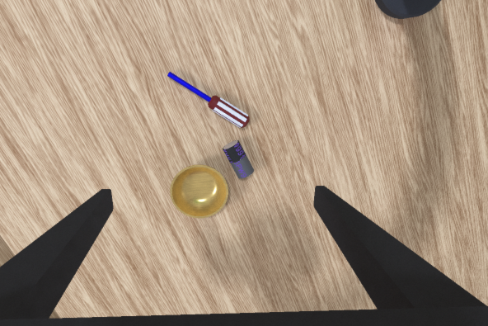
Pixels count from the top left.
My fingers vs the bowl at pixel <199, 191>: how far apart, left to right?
2.3 centimeters left

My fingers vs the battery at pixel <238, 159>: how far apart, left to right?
3.5 centimeters right

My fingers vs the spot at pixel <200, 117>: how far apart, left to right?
1.8 centimeters left

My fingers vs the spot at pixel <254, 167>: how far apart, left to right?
6.0 centimeters right

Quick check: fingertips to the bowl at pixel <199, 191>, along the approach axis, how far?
About 28.8 centimeters

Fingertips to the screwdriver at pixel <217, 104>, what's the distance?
About 27.2 centimeters

